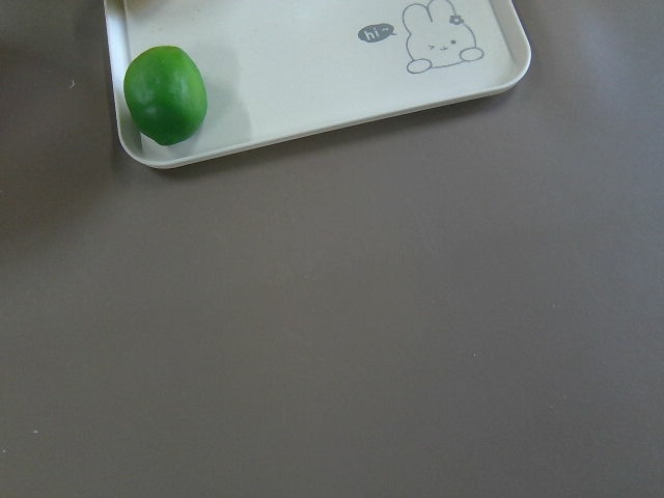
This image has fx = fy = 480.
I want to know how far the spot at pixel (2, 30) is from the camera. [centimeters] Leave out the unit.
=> 39.5
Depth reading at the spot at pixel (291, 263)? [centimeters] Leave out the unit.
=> 33.0
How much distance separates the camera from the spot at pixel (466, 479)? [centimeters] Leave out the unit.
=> 28.9
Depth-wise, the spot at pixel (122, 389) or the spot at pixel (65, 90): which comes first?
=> spot at pixel (122, 389)
